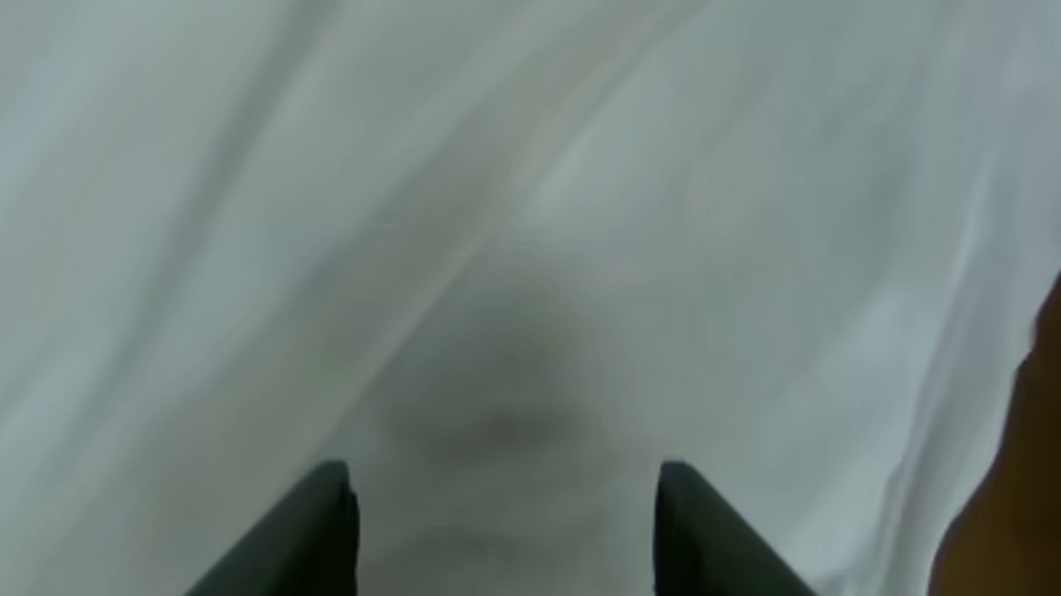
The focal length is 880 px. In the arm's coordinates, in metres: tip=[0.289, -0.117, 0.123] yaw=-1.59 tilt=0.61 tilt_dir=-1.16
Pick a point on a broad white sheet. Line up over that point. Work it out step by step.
Broad white sheet: pixel (453, 93)
Where the gripper would land: (200, 228)
Offset right in the image ≈ 0.067 m
Offset up in the image ≈ 0.029 m
Image right, in the arm's axes = (cos(yaw), sin(yaw)) = (cos(-1.59), sin(-1.59)) = (-0.019, -1.000)
Image up, in the arm's axes = (-sin(yaw), cos(yaw)) = (1.000, -0.019)
Move = offset right × image right + offset up × image up = 0.067 × (-0.019, -1.000) + 0.029 × (1.000, -0.019) = (0.028, -0.068) m
Target = tip + move = (0.289, -0.117) + (0.028, -0.068) = (0.317, -0.185) m
Length of the move = √(0.028² + (-0.068)²) = 0.074 m
Lined up to begin with (within 0.02 m)? 0.074 ≥ 0.02, so no
